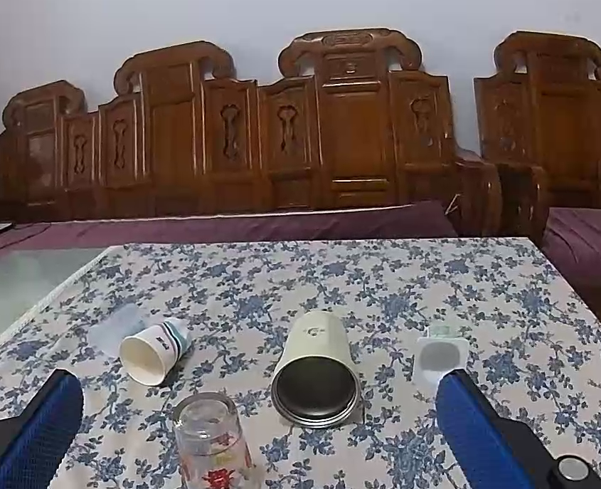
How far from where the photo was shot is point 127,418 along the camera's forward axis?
0.453m

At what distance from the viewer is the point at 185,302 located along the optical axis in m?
0.726

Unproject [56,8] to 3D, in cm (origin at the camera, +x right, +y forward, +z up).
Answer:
(-110.9, 160.0, 112.3)

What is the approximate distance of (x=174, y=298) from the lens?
0.742 metres

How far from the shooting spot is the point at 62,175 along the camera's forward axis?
1.766 metres

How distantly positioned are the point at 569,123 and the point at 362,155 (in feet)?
2.702

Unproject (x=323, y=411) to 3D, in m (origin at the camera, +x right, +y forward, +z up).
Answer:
(0.028, 0.451, -0.179)

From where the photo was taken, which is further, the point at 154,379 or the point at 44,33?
the point at 44,33

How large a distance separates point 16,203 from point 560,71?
8.092ft

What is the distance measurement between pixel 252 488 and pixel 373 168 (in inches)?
52.18

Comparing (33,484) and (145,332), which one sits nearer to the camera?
(33,484)

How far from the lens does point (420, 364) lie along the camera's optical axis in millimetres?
486

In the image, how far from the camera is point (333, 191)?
1.561m

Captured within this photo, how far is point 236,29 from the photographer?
1554 mm

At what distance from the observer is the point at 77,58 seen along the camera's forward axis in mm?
1674

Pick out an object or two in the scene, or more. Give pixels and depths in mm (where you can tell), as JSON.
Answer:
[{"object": "white paper cup", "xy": [153, 349], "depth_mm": 500}, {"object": "cream steel-lined tumbler", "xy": [315, 368]}, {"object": "small white cup", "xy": [440, 356], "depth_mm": 479}, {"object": "clear plastic cup", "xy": [116, 327]}]

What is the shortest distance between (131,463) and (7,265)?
33.79 inches

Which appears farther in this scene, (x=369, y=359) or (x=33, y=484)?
(x=369, y=359)
